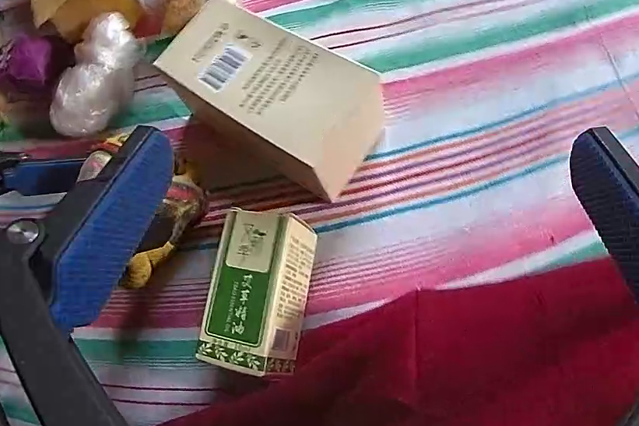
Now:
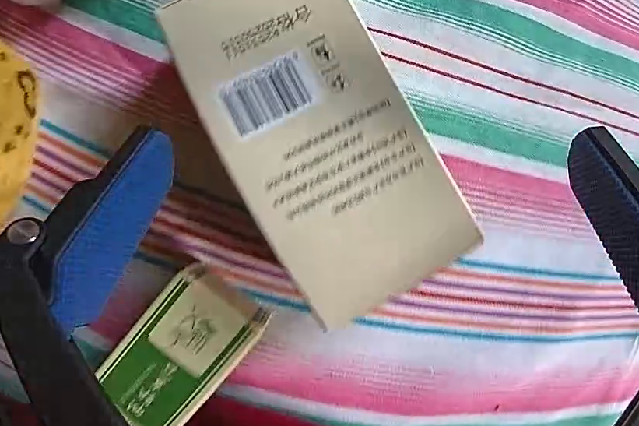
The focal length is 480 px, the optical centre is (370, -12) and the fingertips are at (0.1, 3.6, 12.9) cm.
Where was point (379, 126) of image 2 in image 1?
[286, 51]
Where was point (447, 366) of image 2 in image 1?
[476, 220]
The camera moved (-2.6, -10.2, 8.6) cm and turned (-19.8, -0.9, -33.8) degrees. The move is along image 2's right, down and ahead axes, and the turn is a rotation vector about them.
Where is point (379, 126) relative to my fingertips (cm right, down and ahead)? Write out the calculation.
Match in image 1: (286, 51)
Lens distortion: small
Corrected for the turn = (286, 51) rotated by (19.8, 0.9, 33.8) degrees = (318, -165)
Shift in y = -165 - 126 = -291 px
Pixels from centre = -165 - (-12) = -153 px
Depth = (focal length × move down - pixels from centre × move ahead) / shift = (480 × (-10.2) - (-153) × 8.6) / (-291) = (-4896 - (-1315.8)) / (-291) = -3580.2 / (-291) = 12.3 cm
Right of the camera = (x - centre x) × depth / focal length = (379 - 370) × 12.3 / 480 = 0.2 cm
Down from the camera = (y - centre y) × depth / focal length = (126 - (-12)) × 12.3 / 480 = 3.5 cm
From the fingertips = (right, down, depth) - fingertips = (0.2, 3.5, 12.3) - (0.1, 3.6, 12.9) = (0.1, -0.1, -0.6) cm
Would the fingertips close on that exact spot? yes
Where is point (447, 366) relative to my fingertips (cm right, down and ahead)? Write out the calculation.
Match in image 1: (476, 220)
Lens distortion: too large to triangulate
Estimated depth ≈ 14.6 cm
Right of the camera ≈ 3.1 cm
Down from the camera ≈ 15.1 cm
From the fingertips = (right, down, depth) - fingertips = (3.1, 15.1, 14.6) - (0.1, 3.6, 12.9) = (3.0, 11.5, 1.7) cm
Would the fingertips close on that exact spot? no
